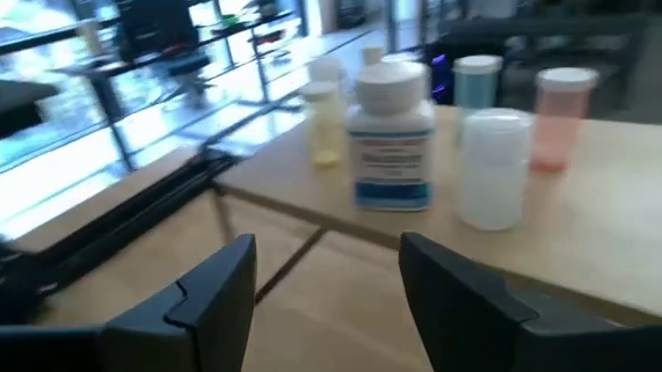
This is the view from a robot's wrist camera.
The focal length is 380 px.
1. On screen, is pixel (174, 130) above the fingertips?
Yes.
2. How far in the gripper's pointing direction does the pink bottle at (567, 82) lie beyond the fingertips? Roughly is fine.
Approx. 13 cm.
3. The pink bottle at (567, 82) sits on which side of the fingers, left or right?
Right.
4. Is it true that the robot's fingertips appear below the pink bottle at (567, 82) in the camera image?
Yes.
